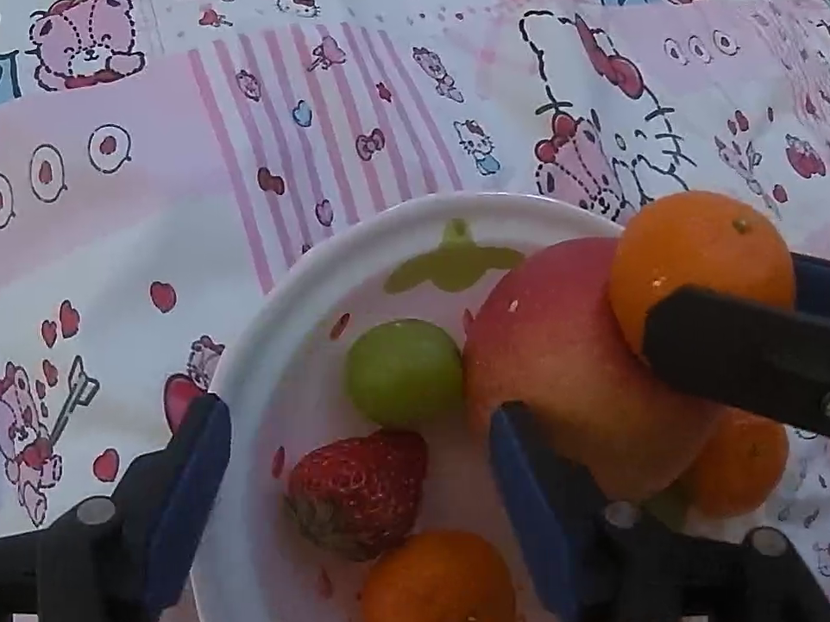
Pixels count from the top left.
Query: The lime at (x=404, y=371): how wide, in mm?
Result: Approx. 33mm.
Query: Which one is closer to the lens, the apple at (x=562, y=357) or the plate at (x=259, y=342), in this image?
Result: The apple.
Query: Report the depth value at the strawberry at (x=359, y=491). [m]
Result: Approx. 0.122m.
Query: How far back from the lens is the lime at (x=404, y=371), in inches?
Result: Approx. 5.6in.
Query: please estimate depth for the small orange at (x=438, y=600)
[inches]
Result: Approx. 4.4in.
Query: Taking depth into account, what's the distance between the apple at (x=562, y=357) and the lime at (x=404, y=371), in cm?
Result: Approx. 4.5cm.
